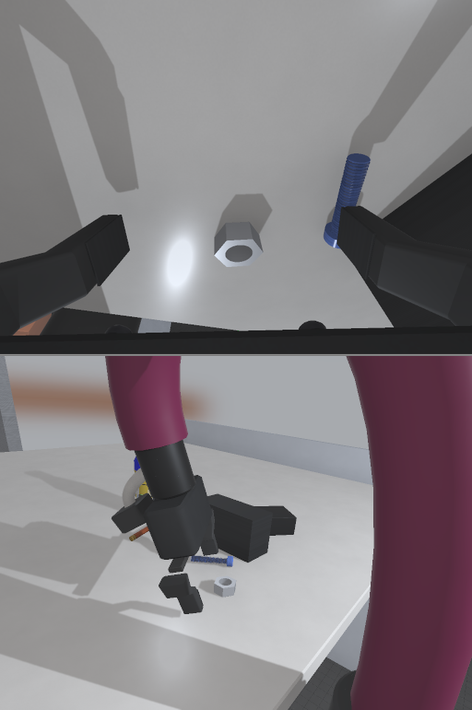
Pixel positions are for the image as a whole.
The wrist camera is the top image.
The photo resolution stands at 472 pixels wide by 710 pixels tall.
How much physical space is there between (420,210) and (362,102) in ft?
0.27

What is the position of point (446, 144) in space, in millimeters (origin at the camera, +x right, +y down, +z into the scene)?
(111, -17, 101)

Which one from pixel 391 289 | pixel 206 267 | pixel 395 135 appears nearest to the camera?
pixel 391 289

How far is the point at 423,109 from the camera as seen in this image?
0.292 feet

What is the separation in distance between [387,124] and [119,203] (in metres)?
0.14

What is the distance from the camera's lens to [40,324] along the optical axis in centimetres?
132.9

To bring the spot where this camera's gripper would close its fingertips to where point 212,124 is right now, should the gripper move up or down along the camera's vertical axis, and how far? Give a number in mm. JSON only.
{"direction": "up", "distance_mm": 49}

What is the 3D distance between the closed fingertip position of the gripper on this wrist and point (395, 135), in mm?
94

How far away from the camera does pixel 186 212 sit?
111mm

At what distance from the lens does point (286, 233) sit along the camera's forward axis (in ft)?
0.42

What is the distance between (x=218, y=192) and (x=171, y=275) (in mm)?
86

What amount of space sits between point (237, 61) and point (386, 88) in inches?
2.58

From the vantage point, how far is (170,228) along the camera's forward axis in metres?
0.12

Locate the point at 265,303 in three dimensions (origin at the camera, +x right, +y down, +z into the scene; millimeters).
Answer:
(28, 122, 184)

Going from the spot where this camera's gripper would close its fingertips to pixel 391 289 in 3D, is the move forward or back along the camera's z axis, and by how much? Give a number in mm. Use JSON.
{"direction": "back", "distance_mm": 28}

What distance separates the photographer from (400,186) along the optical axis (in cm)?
11.4

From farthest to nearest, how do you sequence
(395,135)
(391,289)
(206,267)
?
(206,267) → (395,135) → (391,289)

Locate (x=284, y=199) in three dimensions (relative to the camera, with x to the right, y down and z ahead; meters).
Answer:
(0.028, 0.013, 0.112)

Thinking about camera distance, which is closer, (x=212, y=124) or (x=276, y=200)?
(x=212, y=124)

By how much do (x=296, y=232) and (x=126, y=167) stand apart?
110 millimetres

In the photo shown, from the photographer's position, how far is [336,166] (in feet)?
0.34

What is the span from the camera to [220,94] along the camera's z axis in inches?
3.06

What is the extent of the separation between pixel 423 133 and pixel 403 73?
0.04m

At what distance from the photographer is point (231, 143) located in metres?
0.09

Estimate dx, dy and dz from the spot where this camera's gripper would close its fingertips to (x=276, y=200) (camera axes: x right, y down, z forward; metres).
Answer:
(0.026, -0.013, 0.016)

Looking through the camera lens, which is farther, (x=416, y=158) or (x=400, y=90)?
(x=416, y=158)

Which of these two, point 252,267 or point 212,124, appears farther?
point 252,267
